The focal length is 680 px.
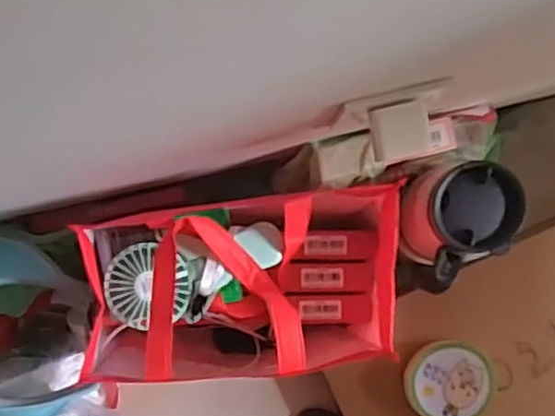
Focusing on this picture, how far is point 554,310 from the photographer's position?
85.4cm

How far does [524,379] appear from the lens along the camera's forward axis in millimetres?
840

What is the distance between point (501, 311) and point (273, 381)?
29.6cm

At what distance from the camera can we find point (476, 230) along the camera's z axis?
67.8cm

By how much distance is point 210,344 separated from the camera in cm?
87.2

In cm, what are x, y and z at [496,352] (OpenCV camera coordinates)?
(26.3, 18.0, 85.3)

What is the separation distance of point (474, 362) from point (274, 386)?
0.835 feet

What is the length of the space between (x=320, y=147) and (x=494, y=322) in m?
0.33

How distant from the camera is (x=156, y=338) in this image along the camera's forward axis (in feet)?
1.97

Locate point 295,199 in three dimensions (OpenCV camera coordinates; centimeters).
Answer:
(1.4, -0.5, 64.2)

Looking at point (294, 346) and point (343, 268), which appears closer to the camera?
point (294, 346)

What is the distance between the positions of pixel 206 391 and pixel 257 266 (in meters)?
0.32

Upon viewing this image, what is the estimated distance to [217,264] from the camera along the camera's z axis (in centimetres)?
64.7

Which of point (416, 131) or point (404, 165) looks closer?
point (416, 131)

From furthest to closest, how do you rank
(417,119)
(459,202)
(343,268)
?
(343,268) → (459,202) → (417,119)

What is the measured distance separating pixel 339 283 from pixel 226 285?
0.15 metres

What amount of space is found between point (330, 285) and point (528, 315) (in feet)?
0.88

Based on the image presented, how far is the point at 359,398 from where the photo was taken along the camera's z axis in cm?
83.0

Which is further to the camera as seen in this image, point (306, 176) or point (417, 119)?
point (306, 176)

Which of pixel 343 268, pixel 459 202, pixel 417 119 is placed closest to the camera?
pixel 417 119

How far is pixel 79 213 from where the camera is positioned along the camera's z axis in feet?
2.55

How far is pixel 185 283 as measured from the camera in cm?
65.0

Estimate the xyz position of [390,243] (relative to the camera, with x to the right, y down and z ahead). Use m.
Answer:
(0.100, 0.035, 0.637)
